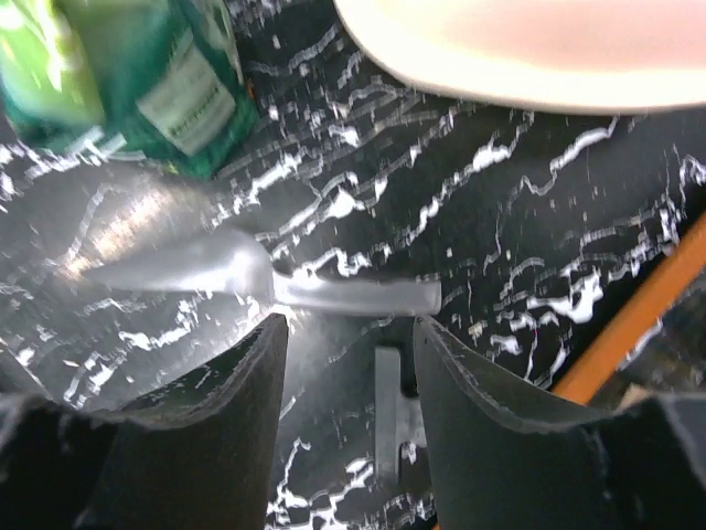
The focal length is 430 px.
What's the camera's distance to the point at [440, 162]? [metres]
~0.308 metres

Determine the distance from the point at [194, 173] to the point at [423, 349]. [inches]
~9.0 inches

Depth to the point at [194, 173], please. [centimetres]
~29.6 centimetres

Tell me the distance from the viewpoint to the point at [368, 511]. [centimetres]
~32.3 centimetres

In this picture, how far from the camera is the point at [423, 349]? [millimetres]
~132 millimetres

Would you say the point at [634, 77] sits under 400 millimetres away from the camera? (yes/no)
yes

